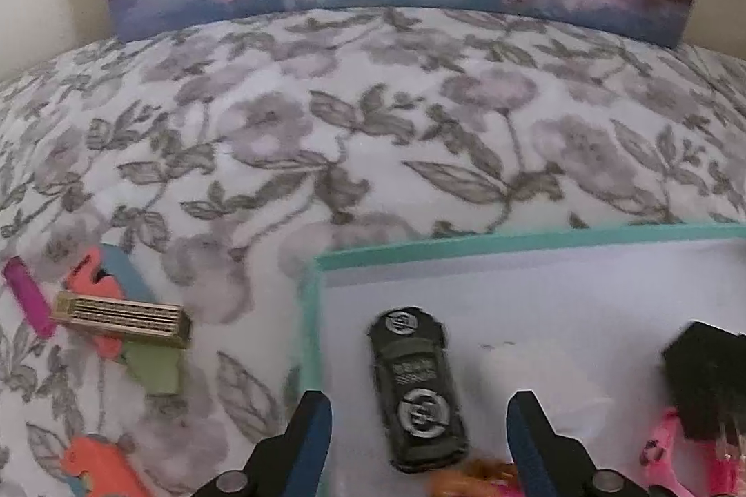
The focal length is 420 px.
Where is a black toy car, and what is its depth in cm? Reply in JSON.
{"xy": [426, 437], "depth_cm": 15.7}
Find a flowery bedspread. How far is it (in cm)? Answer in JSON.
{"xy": [231, 150], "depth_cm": 24.8}
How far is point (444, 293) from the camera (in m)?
0.209
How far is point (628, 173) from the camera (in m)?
0.250
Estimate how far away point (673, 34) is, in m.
0.311
